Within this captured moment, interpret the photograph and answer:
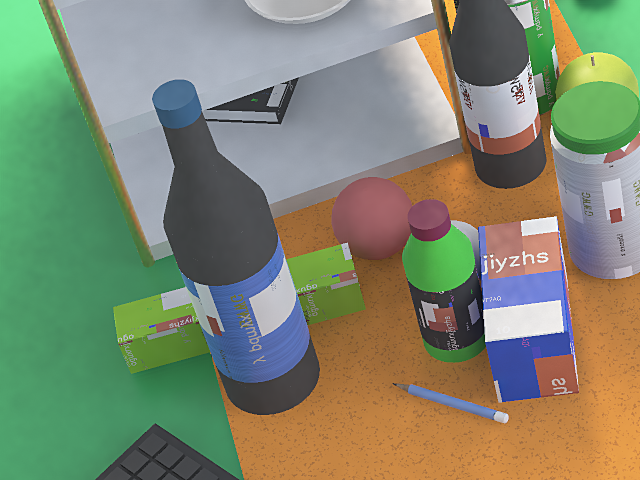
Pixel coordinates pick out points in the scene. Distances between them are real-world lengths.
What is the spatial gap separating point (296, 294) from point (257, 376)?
0.07 metres

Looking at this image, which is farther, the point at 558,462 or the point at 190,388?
the point at 190,388

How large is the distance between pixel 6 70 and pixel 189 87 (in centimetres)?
58.2

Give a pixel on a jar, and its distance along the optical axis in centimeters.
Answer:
[599,176], 142.8 centimeters

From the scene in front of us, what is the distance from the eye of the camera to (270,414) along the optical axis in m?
1.49

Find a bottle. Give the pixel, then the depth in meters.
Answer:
[233, 265], 1.374 meters

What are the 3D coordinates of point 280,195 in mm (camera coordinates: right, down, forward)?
(-33, -37, 1630)

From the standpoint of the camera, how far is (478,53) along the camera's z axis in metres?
1.50

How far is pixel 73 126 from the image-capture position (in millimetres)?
1773

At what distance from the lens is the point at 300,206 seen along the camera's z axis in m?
1.64

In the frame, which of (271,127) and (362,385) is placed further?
(271,127)

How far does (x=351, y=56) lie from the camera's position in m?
1.54

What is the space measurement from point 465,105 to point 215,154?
29.2 centimetres

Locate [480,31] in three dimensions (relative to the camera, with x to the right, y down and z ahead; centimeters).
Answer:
(12.3, -16.0, 149.6)

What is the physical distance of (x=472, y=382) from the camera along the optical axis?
1.48 metres

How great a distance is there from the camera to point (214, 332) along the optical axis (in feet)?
4.71

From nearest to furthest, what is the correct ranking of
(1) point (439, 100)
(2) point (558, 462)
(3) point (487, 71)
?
(2) point (558, 462), (3) point (487, 71), (1) point (439, 100)

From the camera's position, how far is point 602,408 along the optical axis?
1434 mm

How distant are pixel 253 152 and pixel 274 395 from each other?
275 mm
